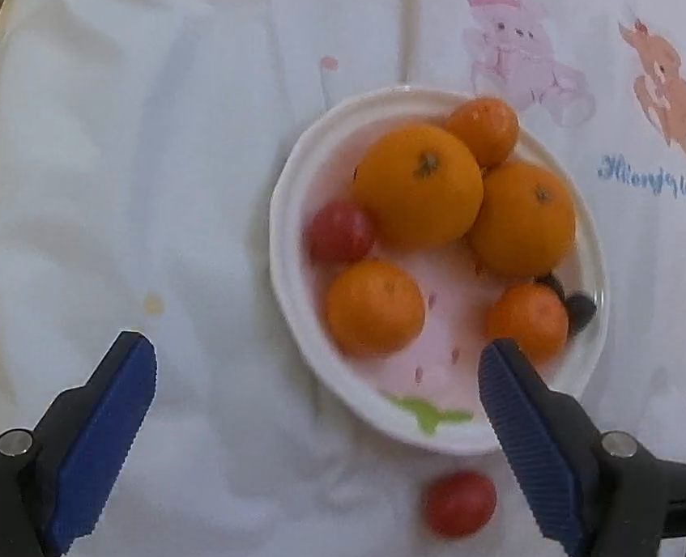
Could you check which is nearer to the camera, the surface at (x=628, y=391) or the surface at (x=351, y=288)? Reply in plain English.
Between the surface at (x=628, y=391) and the surface at (x=351, y=288), the one more in the foreground is the surface at (x=351, y=288).
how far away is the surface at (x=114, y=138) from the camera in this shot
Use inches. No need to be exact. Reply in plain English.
The distance from the camera to the surface at (x=114, y=138) is 8 inches.
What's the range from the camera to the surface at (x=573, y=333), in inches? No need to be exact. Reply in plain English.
Relative to the camera, the surface at (x=573, y=333) sits at a depth of 10 inches.
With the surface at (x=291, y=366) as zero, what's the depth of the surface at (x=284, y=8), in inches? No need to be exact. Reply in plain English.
The surface at (x=284, y=8) is farther from the camera than the surface at (x=291, y=366) by 2 inches.
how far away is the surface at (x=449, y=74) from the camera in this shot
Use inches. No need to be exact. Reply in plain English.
The surface at (x=449, y=74) is at a depth of 12 inches.
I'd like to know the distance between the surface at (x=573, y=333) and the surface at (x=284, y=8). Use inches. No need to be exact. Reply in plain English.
In the real scene, the surface at (x=573, y=333) and the surface at (x=284, y=8) are separated by 10 inches, point to point.
